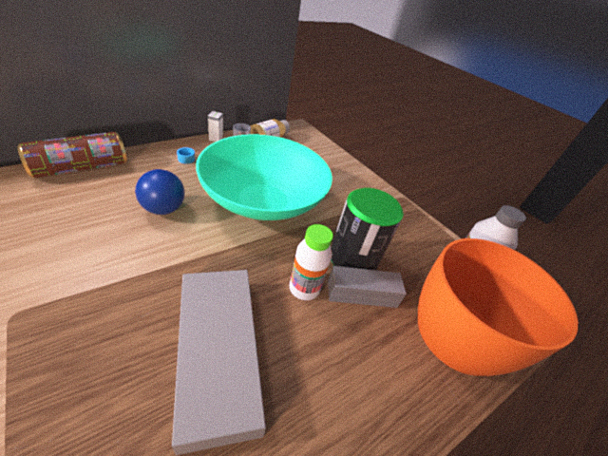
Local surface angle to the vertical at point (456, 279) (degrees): 14
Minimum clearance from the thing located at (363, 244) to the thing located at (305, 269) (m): 0.036
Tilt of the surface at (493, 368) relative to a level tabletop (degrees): 81
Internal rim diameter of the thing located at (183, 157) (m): 0.026
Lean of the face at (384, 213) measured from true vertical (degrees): 90
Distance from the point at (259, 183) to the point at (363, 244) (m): 0.249
